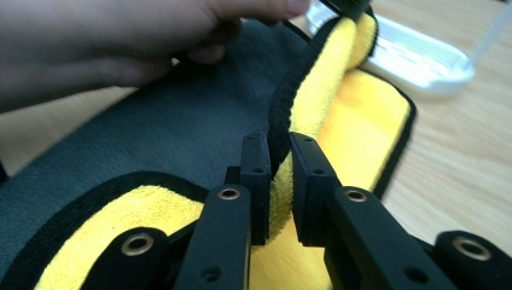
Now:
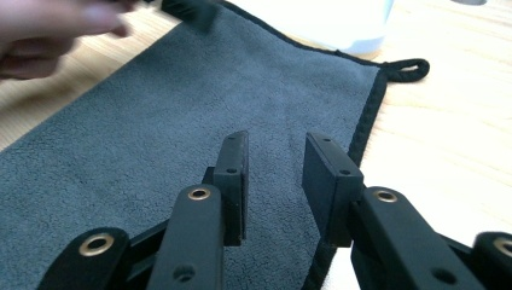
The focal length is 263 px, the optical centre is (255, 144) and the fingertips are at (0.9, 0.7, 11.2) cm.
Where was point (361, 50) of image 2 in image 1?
[441, 90]
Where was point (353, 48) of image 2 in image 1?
[432, 88]
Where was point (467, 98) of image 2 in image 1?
out of view
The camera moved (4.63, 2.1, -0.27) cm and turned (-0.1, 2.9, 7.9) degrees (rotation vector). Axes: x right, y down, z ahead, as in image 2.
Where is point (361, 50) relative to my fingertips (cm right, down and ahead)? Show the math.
Same point in image 1: (441, 90)
Lens distortion: small
Without the rotation = (441, 90) rotated by (0.1, -2.9, -7.9) degrees = (413, 68)
Shift in x = 413 − 361 = 52 px
Pixels from centre = 413 − 255 = 158 px
Depth = (focal length × move right − pixels from centre × move ahead) ÷ shift = (263 × 4.63 − 158 × (-0.27)) ÷ 52 = (1217.69 − (-42.66)) ÷ 52 = 1260.35 ÷ 52 = 24.2 cm
Right of the camera ≈ 9.8 cm
Down from the camera ≈ -8.8 cm
Offset = (right, down, depth) − fingertips = (9.8, -8.8, 24.2) − (0.9, 0.7, 11.2) = (8.9, -9.5, 13.0) cm
Between the fingers? no
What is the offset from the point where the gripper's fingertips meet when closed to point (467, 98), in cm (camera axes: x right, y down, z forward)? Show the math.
Same point in image 1: out of view, so can't triangulate
Estimated depth ≈ 21.4 cm
Right of the camera ≈ 17.5 cm
Down from the camera ≈ -3.8 cm
Offset = (right, down, depth) − fingertips = (17.5, -3.8, 21.4) − (0.9, 0.7, 11.2) = (16.6, -4.5, 10.2) cm
Between the fingers? no
